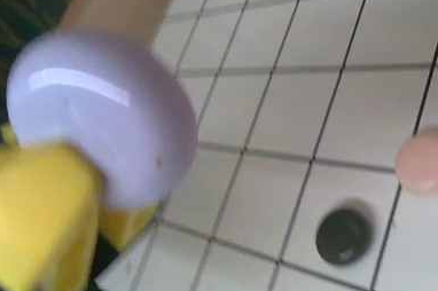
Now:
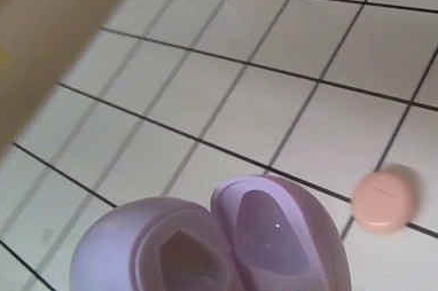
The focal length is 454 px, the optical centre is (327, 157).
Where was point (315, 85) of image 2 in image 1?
[339, 74]
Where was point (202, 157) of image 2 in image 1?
[249, 167]
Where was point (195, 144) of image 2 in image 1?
[241, 158]
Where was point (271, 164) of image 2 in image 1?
[314, 154]
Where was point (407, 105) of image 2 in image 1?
[430, 69]
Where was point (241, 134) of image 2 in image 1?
[281, 136]
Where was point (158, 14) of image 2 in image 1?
[184, 48]
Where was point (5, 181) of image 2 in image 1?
hidden
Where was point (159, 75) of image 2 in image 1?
[197, 102]
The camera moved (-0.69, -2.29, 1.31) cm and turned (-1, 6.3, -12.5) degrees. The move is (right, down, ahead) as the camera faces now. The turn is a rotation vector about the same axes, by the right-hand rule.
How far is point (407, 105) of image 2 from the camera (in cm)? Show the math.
Same point in image 1: (430, 69)
Lens distortion: small
Without the rotation = (430, 69) rotated by (1, -6.3, 12.5) degrees = (396, 81)
Disparity in y = 81 − 105 = -24 px
Pixels from centre = 81 − 157 = -76 px
Depth = (focal length × move down − pixels from centre × move ahead) / disparity = (454 × (-2.29) − (-76) × 1.31) / (-24) = (-1039.66 − (-99.56)) / (-24) = -940.1 / (-24) = 39.2 cm
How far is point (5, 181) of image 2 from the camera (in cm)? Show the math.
Same point in image 1: hidden, so can't triangulate
Depth by eye ≈ 57.6 cm
